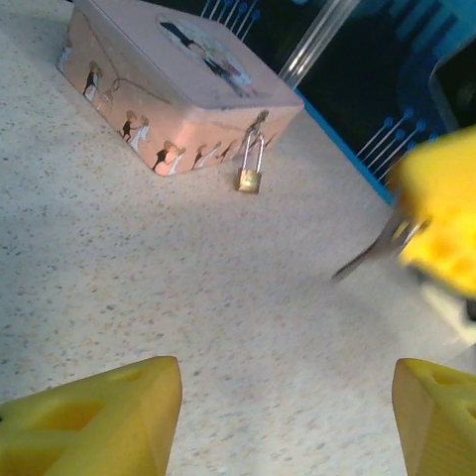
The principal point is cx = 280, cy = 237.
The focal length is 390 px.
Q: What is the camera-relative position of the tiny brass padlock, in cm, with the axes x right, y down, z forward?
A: -3.7, -6.9, 44.7
